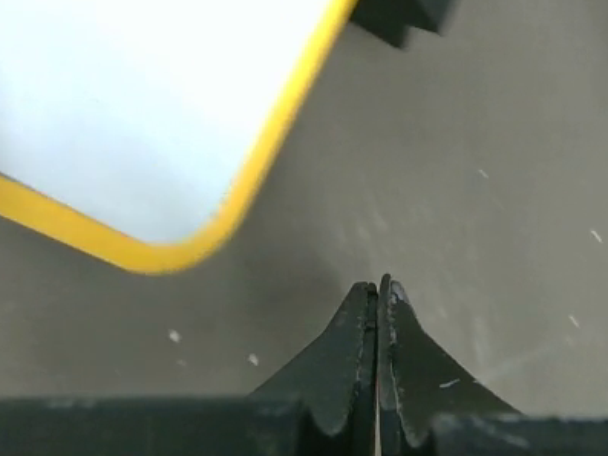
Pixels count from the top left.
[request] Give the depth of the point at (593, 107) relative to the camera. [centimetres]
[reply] approximately 19.0 cm
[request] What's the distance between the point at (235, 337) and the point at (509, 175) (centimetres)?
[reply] approximately 9.6 cm
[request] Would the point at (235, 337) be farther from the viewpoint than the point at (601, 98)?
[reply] no
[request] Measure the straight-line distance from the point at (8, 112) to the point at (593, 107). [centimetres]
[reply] approximately 17.1 cm
